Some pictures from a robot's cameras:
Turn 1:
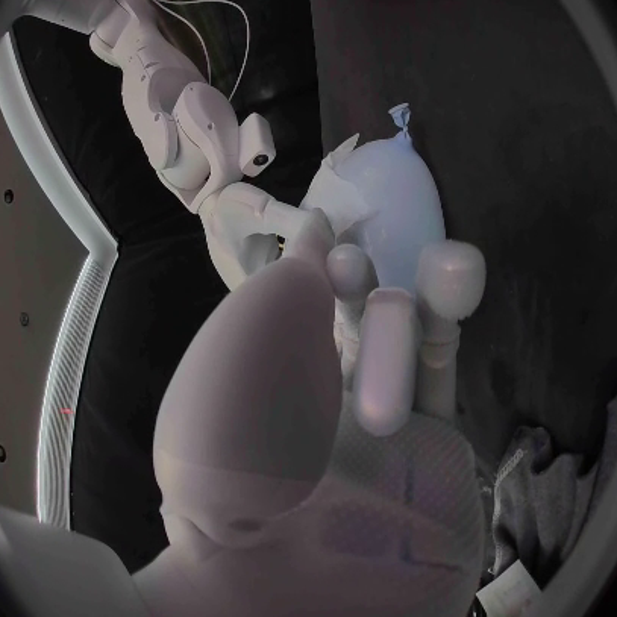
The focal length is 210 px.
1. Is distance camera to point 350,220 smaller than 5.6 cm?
No
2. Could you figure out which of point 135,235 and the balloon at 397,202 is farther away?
point 135,235
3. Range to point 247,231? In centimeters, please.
18.8
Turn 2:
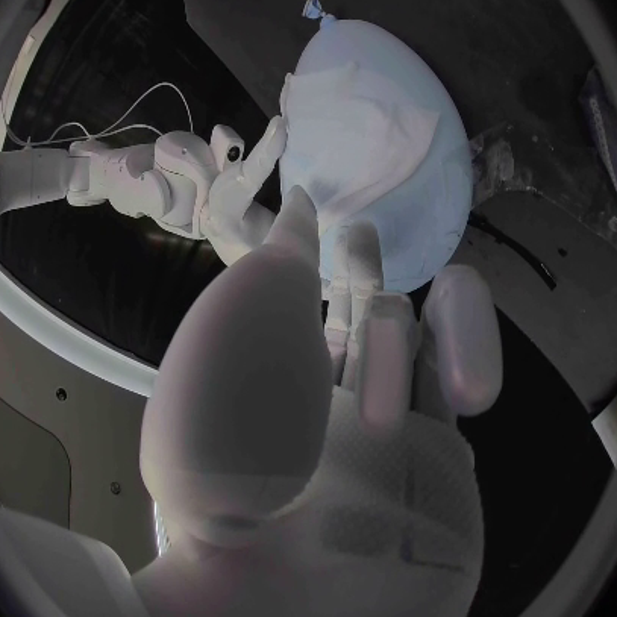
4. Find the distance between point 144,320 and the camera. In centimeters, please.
109.9
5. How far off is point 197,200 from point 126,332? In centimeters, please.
143.5
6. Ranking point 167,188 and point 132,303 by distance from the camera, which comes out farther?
point 132,303
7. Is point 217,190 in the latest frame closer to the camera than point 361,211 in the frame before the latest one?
No
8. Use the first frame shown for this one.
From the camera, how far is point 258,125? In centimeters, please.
17.8
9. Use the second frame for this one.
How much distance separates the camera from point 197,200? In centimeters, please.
20.3
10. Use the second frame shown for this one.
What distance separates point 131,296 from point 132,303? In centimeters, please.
4.9
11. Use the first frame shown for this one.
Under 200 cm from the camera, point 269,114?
Yes
